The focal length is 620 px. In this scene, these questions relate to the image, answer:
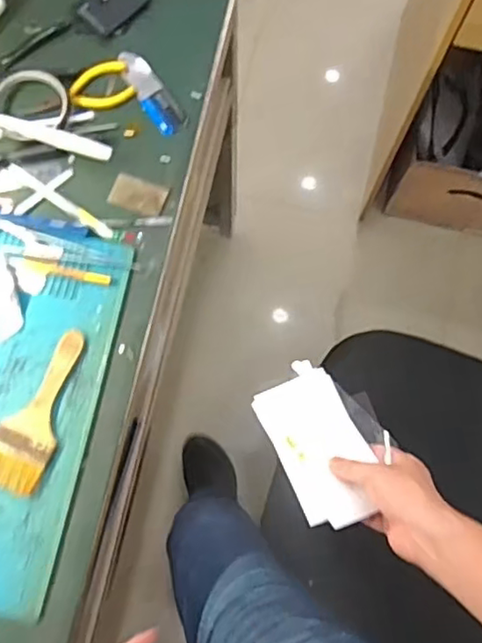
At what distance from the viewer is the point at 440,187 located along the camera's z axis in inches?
53.48

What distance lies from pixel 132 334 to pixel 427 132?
0.835 metres

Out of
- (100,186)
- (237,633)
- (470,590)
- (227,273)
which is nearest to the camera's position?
(470,590)

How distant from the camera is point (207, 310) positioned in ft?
5.056

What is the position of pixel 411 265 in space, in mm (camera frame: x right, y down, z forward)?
(393, -130, 1438)

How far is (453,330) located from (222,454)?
582 millimetres

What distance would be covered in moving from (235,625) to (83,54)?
25.34 inches

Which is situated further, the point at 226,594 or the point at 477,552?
the point at 226,594

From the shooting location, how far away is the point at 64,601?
1.934ft

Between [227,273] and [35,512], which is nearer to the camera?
[35,512]

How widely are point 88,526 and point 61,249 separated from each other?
0.944 ft

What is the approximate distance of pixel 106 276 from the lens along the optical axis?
0.659 metres

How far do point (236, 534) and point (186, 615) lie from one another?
0.384 ft

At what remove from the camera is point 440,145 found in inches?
48.52

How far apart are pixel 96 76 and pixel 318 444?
0.483 m

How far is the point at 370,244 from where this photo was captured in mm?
1485

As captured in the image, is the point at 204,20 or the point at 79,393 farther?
the point at 204,20

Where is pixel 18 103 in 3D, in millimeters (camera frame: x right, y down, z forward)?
(-250, -246, 701)

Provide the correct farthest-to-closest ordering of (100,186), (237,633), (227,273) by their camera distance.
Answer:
1. (227,273)
2. (100,186)
3. (237,633)

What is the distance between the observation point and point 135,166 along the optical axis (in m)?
0.695

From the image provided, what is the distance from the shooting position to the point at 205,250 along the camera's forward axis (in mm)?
1500

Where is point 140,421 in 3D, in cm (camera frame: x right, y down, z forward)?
(-12.5, 12.4, 77.1)

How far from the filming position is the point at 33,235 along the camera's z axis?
0.668 meters
